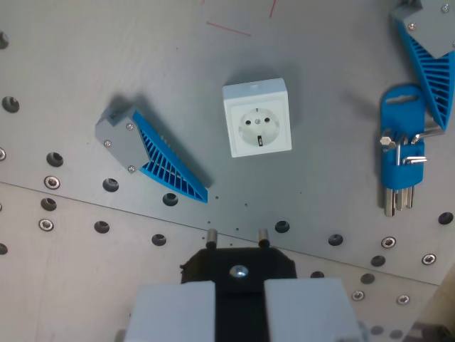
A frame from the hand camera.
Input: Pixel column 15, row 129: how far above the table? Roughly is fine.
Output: 0 cm
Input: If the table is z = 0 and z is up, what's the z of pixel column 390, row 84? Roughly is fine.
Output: 0 cm
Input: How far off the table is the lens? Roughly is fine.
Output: 44 cm
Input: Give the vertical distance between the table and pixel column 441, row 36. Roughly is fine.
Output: 4 cm
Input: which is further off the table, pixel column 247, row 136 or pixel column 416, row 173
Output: pixel column 247, row 136
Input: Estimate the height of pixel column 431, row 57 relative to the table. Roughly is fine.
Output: 3 cm
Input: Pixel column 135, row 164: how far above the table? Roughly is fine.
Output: 4 cm
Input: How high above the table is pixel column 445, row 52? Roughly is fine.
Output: 4 cm
